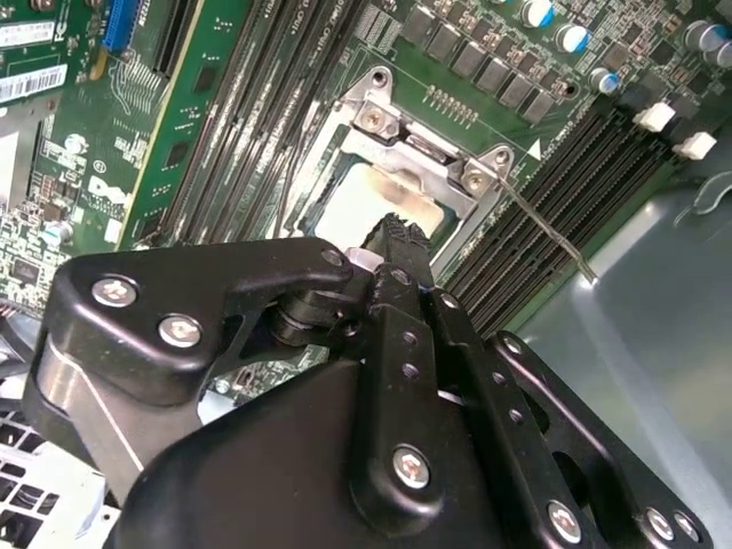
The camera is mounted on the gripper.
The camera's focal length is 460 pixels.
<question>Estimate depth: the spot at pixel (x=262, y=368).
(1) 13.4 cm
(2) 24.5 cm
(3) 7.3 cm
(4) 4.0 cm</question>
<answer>(2)</answer>
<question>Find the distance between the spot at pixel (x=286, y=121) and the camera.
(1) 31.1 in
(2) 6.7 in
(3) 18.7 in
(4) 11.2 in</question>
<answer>(2)</answer>
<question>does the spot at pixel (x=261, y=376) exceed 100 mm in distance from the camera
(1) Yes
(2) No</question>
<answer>(1)</answer>
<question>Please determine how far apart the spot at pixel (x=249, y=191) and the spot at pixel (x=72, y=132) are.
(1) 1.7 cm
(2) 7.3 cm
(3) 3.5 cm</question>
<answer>(2)</answer>
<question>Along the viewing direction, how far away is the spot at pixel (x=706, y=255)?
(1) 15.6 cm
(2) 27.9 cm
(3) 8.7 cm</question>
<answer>(1)</answer>
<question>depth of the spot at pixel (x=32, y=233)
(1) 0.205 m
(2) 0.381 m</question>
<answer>(1)</answer>
